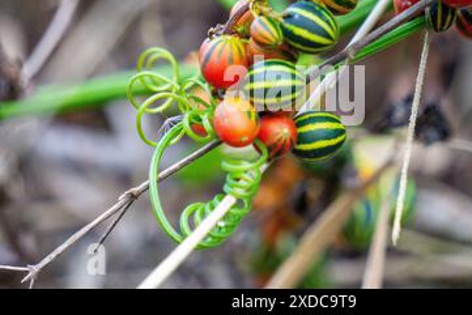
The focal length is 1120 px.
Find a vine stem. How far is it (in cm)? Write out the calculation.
Pixel: (113, 209)
Opposite edges: (24, 277), (217, 141)
Size in pixels = sqrt((217 - 24)^2 + (277 - 141)^2) = 236 px
Physical size: about 6.9 cm
Distance from the camera = focal length * physical size / size in pixels = 1120 * 6.9 / 236 = 32.7 cm
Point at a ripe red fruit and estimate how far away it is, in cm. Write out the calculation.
Pixel: (224, 60)
Opposite edges: (220, 88), (226, 35)
Size in pixels = sqrt((226 - 220)^2 + (88 - 35)^2) = 53 px
Physical size: about 1.5 cm
Distance from the camera = focal length * physical size / size in pixels = 1120 * 1.5 / 53 = 31.7 cm
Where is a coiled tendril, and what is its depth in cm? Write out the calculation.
Pixel: (190, 119)
Opposite edges: (148, 51), (229, 234)
Size in pixels = sqrt((229 - 148)^2 + (234 - 51)^2) = 200 px
Physical size: about 5.9 cm
Distance from the camera = focal length * physical size / size in pixels = 1120 * 5.9 / 200 = 33.0 cm
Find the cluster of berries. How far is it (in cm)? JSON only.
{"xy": [273, 58], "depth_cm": 32.4}
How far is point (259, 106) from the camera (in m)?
0.319
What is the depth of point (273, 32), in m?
0.315
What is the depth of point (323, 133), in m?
0.322
